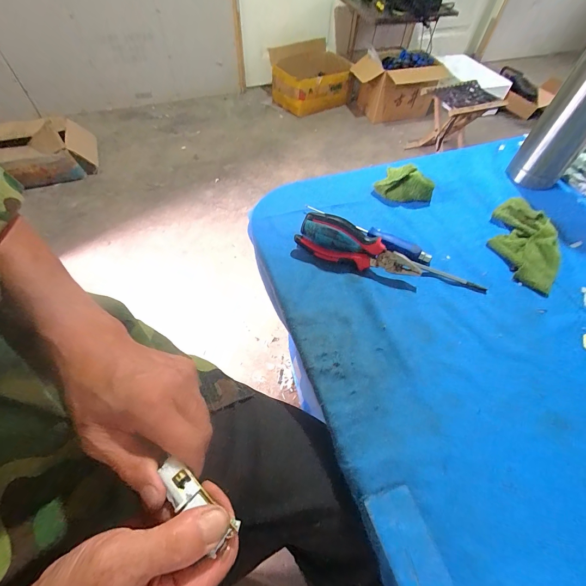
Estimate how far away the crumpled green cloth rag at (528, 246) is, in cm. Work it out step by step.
Opposite edges: (497, 207), (555, 279)
Actual span across the view ~ 13.3 cm
Span in the image = sqrt((555 - 497)**2 + (279 - 207)**2) = 92 px
Focal length ~ 310 px
Depth = focal length * actual span / span in the image = 310 * 13.3 / 92 = 44.8 cm
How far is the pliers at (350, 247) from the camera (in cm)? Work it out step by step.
Opposite edges: (306, 214), (420, 275)
Actual span across the view ~ 17.0 cm
Span in the image = sqrt((420 - 306)**2 + (275 - 214)**2) = 129 px
Depth = focal length * actual span / span in the image = 310 * 17.0 / 129 = 40.9 cm
